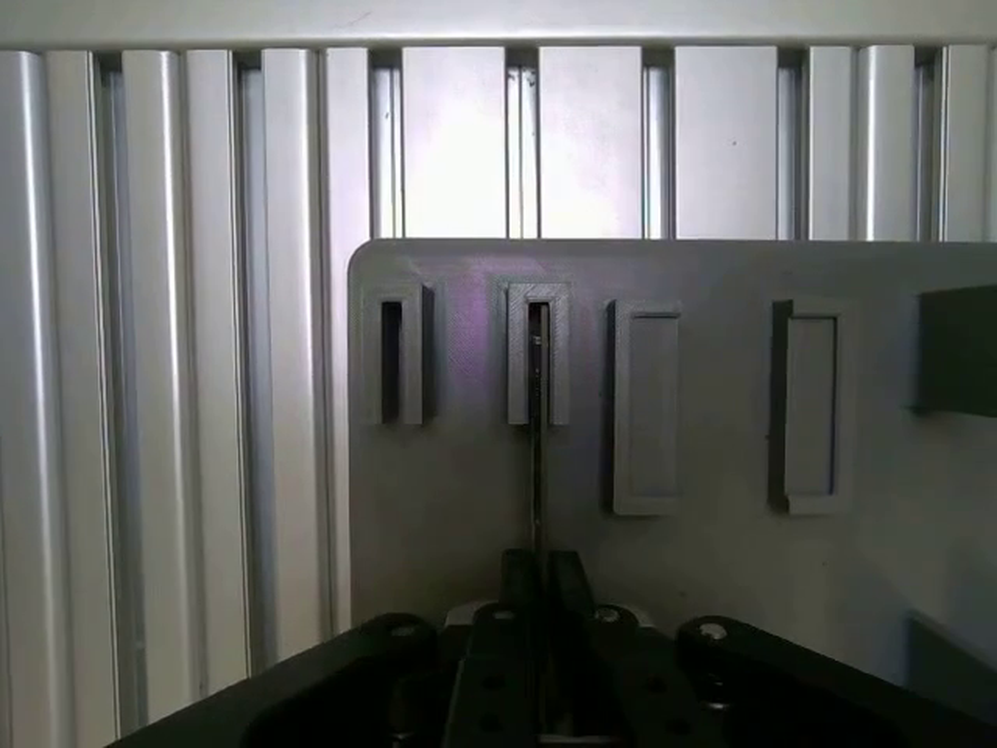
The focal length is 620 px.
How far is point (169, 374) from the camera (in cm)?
17.8
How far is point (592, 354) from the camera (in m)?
0.17
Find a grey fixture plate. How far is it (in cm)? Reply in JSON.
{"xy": [438, 486], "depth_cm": 17.3}
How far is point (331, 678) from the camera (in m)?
0.08
